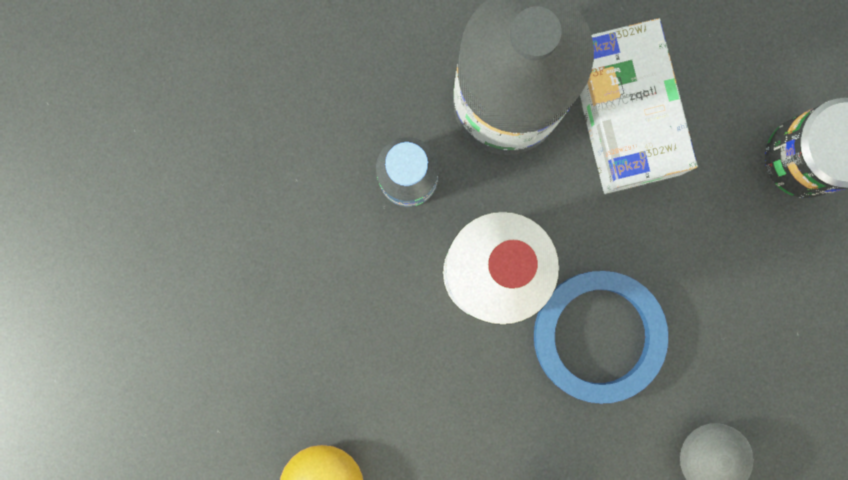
So which is further, point (461,153) or the bottle at (501,268)?
That's point (461,153).
Please report the distance between the lens and the ball at (716,454).
Estimated at 111.1 cm.
Guess how far point (69,183) is from the lens.
Looks like 117.5 cm.
Along the viewing direction, how far away is point (305,98)?
Estimated at 117.8 cm.
Please determine how far apart the ball at (716,454) and the bottle at (501,268) are.
It's about 33.4 cm.
Is point (633,43) more distant from the camera than 210 cm?
no
What's the depth to point (622,260)?
That's 117.3 cm.
What's the distance from my viewpoint to point (634,132)?
Estimated at 109.8 cm.
